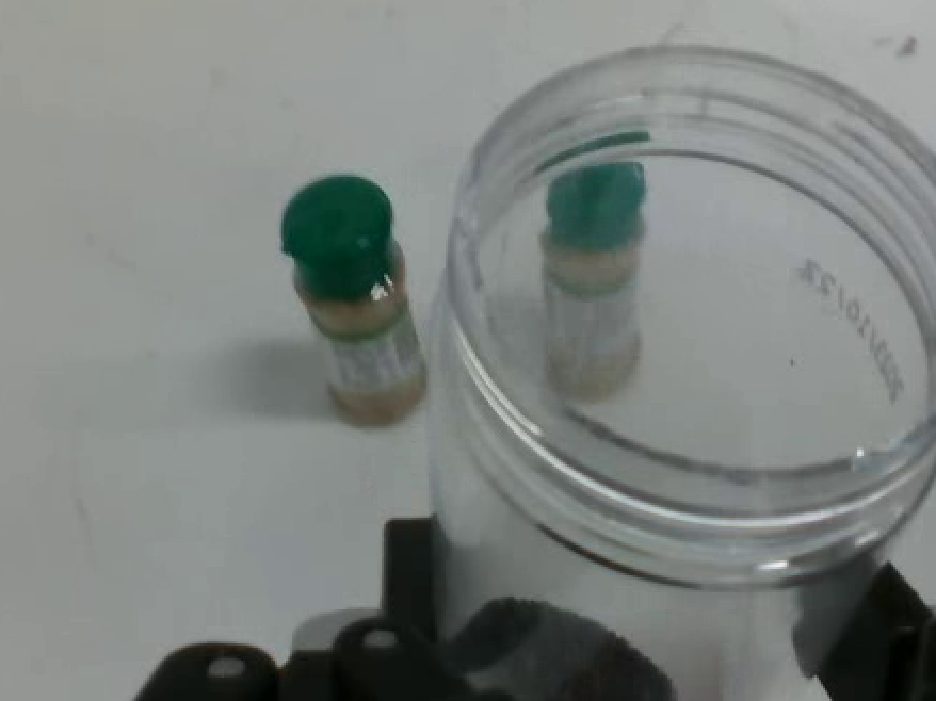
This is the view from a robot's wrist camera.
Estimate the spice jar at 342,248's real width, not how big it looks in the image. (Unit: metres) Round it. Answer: The span of the spice jar at 342,248 from edge to edge is 0.03m.
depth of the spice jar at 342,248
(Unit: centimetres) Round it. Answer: The camera sees the spice jar at 342,248 at a depth of 40cm.
